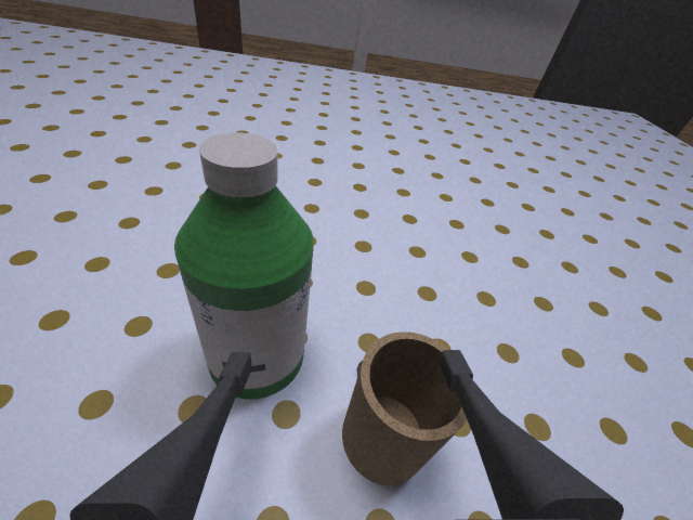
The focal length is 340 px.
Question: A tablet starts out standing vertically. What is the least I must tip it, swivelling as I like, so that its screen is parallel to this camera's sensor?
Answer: roughly 43°

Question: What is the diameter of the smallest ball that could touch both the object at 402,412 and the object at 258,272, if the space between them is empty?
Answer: roughly 42 mm

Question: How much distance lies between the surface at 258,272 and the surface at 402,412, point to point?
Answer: roughly 140 mm

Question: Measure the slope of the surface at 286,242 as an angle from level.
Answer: roughly 57°

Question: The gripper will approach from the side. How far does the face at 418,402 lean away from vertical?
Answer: roughly 0°

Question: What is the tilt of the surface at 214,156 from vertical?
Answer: roughly 89°

